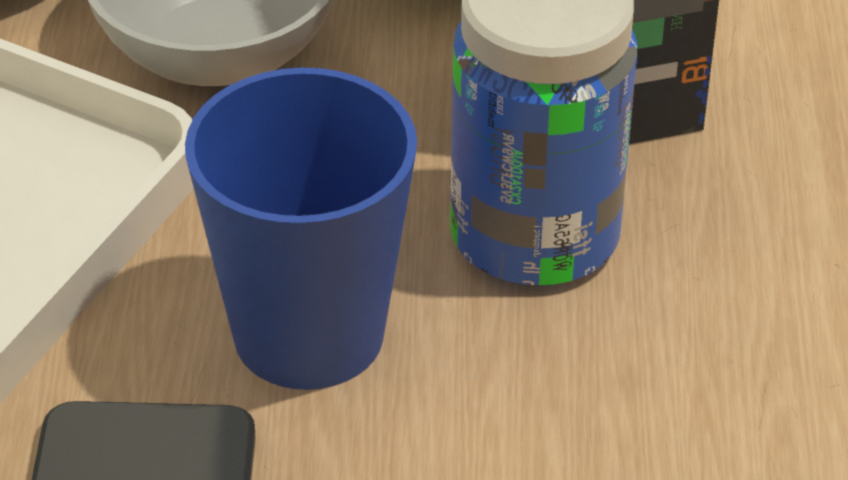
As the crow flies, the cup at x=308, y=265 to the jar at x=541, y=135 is 91 mm.
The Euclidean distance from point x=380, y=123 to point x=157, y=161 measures 129 mm.
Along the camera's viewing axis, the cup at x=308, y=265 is 721 mm out.
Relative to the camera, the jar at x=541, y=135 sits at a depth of 753 mm.
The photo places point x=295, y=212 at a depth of 788 mm.
